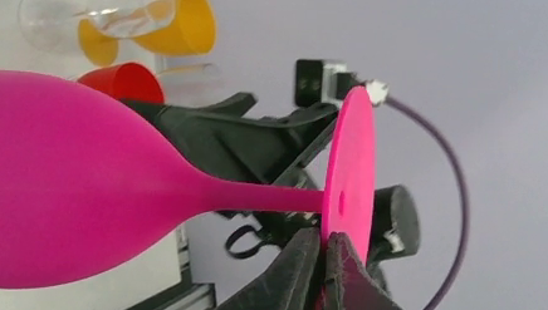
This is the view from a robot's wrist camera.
Estimate the distance from the camera to the point at <487, 219>. Give it in inches. Number only.
Answer: 32.5
How far back from the lens is the point at <107, 180>? Give it in inches. Number only.
Answer: 7.0
Please tell me the depth of the point at <27, 247> as seen from the camera. Give it in inches. Number only.
Answer: 6.9
